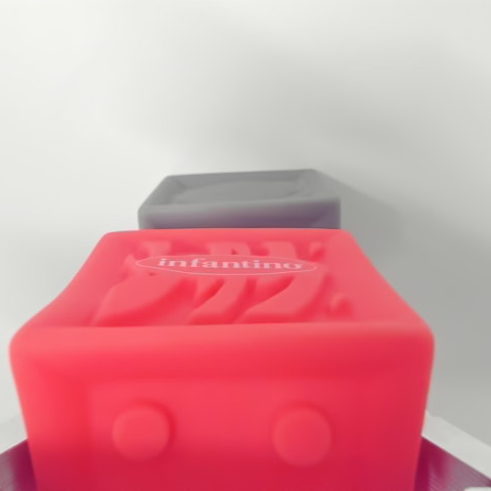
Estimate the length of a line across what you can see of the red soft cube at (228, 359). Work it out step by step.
Physical span ≈ 5.7 cm
Opposite edges: (10, 359), (432, 359)
Span in pixels = 432 − 10 = 422 px
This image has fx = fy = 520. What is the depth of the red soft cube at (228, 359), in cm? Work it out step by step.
Depth = focal length × physical span ÷ span in pixels = 520 × 5.7 ÷ 422 = 7.0 cm
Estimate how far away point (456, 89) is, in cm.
17.5
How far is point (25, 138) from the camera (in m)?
0.180
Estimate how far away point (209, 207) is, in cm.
13.3
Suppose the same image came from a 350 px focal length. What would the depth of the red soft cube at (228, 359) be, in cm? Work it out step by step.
Depth = focal length × physical span ÷ span in pixels = 350 × 5.7 ÷ 422 = 4.7 cm
